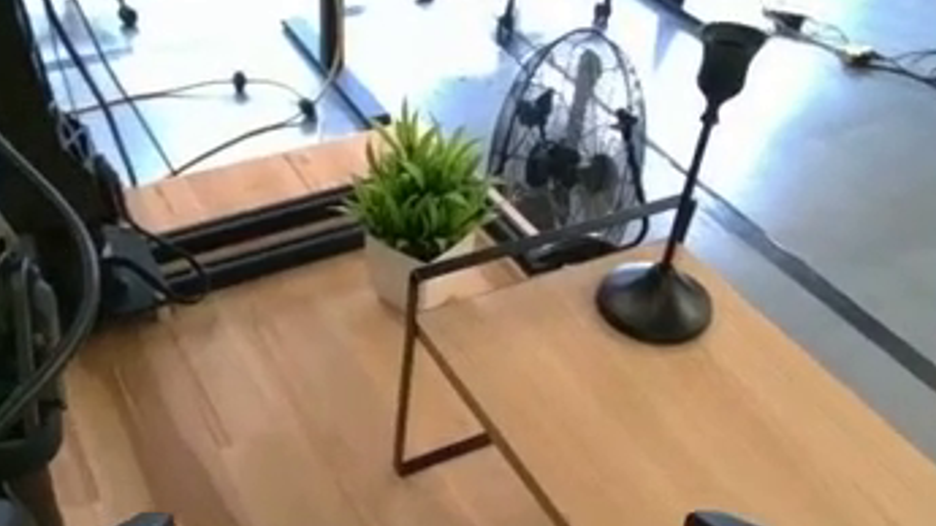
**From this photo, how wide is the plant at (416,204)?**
Something like 10.1 cm.

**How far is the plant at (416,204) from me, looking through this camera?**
Roughly 66.2 cm.

